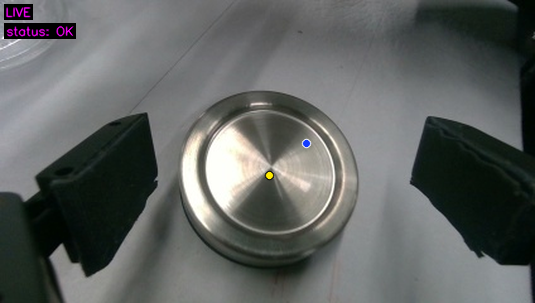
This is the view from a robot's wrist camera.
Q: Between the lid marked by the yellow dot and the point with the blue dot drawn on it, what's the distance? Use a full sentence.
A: The point with the blue dot drawn on it lies at a distance from the lid marked by the yellow dot of about 2.2 centimeters.
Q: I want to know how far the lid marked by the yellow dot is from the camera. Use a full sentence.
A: Relative to the camera, the lid marked by the yellow dot sits at a depth of 10.8 centimeters.
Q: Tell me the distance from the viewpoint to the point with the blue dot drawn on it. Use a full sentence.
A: From the viewpoint of this photo, the point with the blue dot drawn on it is 11.7 centimeters away.
